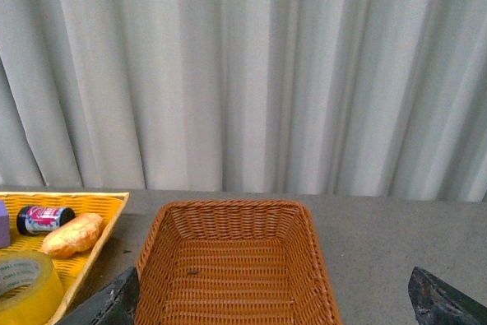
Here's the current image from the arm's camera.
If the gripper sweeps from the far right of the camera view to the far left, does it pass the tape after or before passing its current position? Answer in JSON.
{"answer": "after"}

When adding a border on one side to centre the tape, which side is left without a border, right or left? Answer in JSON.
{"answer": "right"}

